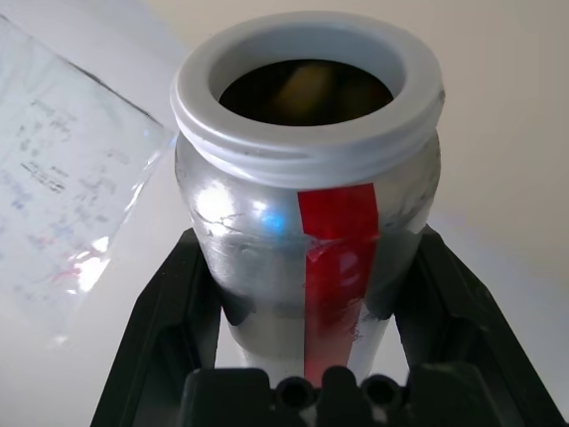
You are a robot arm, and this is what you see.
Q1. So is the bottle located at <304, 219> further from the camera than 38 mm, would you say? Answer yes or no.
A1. yes

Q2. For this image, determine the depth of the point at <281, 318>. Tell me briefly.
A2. Maybe 84 mm.

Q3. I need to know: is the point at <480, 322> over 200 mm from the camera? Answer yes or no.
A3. no

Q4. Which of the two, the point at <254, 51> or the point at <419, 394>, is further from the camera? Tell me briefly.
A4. My answer is the point at <254, 51>.

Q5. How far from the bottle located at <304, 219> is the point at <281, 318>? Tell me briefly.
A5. Around 29 mm, point to point.

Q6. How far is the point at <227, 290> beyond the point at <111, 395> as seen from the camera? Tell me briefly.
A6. 21 mm more distance.

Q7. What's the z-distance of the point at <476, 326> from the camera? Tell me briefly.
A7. 75 mm, roughly.

